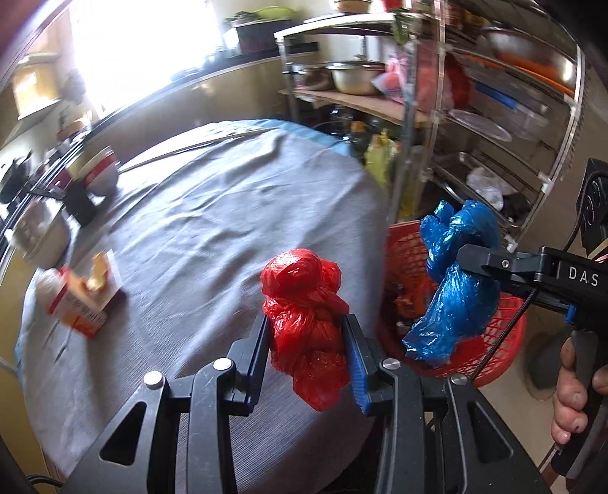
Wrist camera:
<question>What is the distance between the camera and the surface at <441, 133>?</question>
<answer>29 inches</answer>
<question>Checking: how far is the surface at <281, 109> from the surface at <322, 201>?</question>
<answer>60 inches</answer>
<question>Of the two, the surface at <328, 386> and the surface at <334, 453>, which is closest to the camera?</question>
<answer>the surface at <328, 386></answer>
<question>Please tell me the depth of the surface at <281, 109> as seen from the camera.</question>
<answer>55 inches</answer>
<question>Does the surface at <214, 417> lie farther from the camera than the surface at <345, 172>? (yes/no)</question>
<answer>no</answer>
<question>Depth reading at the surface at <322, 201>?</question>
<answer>11 inches</answer>
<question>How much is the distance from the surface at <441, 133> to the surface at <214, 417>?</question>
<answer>43 inches</answer>
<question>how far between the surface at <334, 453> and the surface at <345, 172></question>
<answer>13 inches</answer>
